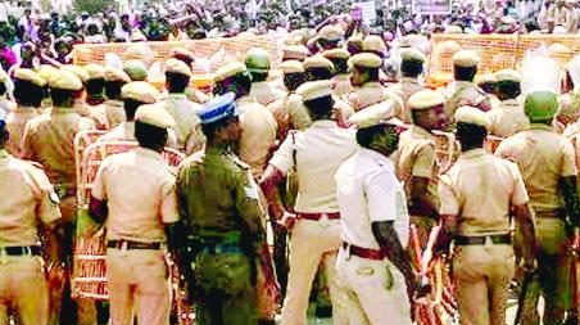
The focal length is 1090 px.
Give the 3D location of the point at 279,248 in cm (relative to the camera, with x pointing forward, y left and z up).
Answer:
(871, 9, -69)

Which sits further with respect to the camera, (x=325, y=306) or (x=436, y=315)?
(x=325, y=306)

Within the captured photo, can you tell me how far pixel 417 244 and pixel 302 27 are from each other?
15.6 metres

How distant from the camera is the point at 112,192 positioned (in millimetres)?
6150

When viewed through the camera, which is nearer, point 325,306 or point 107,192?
point 107,192

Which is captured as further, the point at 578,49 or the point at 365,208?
the point at 578,49

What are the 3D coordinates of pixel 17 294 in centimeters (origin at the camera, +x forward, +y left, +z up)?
(600, 150, -73)

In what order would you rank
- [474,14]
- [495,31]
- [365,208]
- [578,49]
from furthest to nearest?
1. [474,14]
2. [495,31]
3. [578,49]
4. [365,208]

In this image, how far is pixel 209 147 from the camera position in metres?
5.87

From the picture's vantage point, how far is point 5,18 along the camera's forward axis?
33.1 m

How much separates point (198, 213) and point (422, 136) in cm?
166

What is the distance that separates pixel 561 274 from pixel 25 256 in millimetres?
3363

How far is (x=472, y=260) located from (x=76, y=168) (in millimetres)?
3257

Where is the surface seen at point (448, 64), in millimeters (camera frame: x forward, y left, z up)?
(13366, -1939, 1193)

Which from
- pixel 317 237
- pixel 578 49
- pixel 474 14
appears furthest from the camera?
pixel 474 14

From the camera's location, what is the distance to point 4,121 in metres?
6.01

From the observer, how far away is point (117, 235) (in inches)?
241

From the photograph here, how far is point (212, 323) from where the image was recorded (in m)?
5.99

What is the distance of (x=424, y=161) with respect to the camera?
21.6ft

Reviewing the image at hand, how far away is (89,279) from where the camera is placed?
288 inches

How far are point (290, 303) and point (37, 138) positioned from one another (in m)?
2.33

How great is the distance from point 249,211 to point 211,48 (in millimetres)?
9264

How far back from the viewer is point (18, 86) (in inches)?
327
